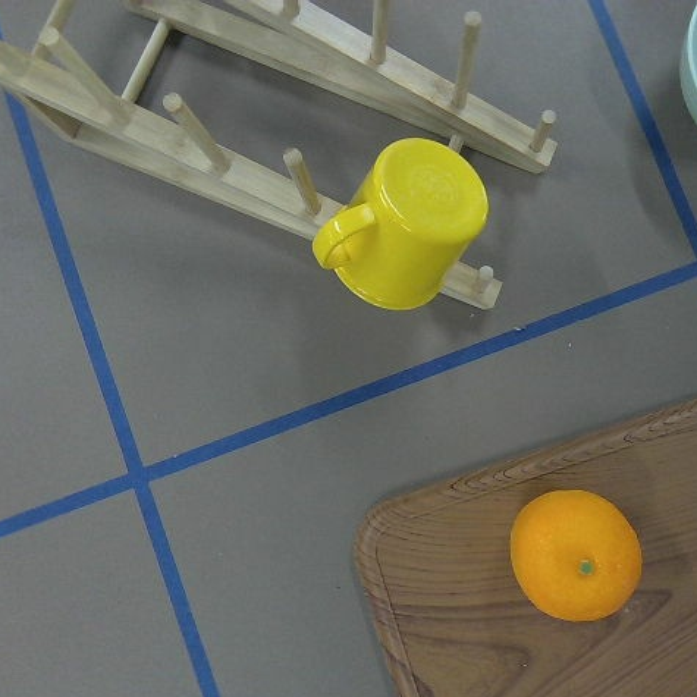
If the yellow cup at [392, 245] got shoved toward the orange at [575, 543], would it move to the right from the camera's view? yes
To grab the yellow cup at [392, 245] from the side while staying clear of the orange at [575, 543], approach from its left or right side, camera's view? left
In a Cartesian frame with y pointing up over the image, would subtracting the y of the yellow cup at [392, 245] from the y of the orange at [575, 543] give a positive or negative number? negative
Treated as a south-up map, would the yellow cup at [392, 245] lie to the north of the orange at [575, 543]? no
